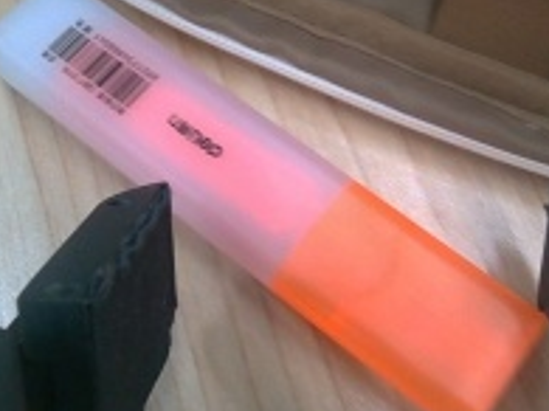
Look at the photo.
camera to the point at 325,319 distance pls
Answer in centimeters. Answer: Roughly 10.1 centimeters.
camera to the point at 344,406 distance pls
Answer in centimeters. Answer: Roughly 10.9 centimeters.
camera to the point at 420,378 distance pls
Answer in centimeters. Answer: Roughly 9.6 centimeters.
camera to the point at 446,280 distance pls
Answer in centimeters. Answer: Roughly 10.0 centimeters.
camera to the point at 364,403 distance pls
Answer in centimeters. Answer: Roughly 10.9 centimeters.
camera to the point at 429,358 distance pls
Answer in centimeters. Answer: Roughly 9.6 centimeters.
